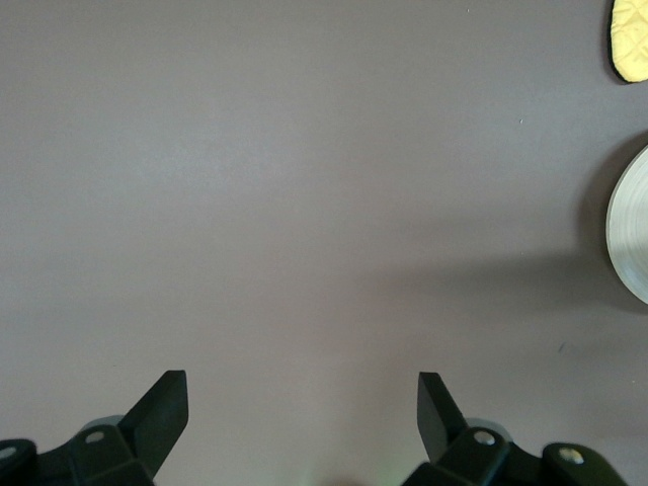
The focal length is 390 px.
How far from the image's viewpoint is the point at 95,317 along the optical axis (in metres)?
0.666

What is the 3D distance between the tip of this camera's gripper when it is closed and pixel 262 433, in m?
0.603

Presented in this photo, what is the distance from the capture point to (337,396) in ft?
2.225

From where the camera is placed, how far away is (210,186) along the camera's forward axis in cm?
62.6

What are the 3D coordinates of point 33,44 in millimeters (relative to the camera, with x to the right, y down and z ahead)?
(-449, -311, 597)

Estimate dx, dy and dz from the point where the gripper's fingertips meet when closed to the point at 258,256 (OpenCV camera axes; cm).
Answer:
(-10.2, -4.7, 47.7)

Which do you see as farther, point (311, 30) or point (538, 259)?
point (538, 259)

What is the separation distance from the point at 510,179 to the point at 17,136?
2.575 feet

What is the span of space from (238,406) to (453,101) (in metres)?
0.618

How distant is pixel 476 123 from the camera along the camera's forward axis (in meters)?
0.601

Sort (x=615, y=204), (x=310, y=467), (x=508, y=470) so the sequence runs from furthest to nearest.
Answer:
(x=310, y=467)
(x=615, y=204)
(x=508, y=470)

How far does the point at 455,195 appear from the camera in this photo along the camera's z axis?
0.620 metres

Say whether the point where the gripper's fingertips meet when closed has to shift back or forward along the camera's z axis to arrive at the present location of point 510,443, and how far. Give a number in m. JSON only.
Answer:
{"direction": "back", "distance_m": 0.060}

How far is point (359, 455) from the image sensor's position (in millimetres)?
696

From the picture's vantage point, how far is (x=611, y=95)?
1.937ft

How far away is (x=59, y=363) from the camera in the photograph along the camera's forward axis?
682 mm

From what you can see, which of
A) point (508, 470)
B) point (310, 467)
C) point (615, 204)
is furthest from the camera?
point (310, 467)

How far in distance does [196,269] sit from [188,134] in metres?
0.218

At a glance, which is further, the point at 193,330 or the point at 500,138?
the point at 193,330

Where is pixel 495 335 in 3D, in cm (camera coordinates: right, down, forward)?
(28.2, 14.8, 65.5)

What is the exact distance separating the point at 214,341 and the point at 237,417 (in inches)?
5.74

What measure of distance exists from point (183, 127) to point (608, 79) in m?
0.652

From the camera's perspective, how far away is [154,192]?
63.0 cm

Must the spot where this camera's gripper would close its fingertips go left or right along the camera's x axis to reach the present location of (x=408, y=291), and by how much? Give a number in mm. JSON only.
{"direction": "right", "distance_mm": 144}

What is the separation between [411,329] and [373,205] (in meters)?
0.218

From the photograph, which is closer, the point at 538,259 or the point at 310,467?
the point at 538,259

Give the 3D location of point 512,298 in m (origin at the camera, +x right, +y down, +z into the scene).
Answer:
(0.306, 0.084, 0.644)
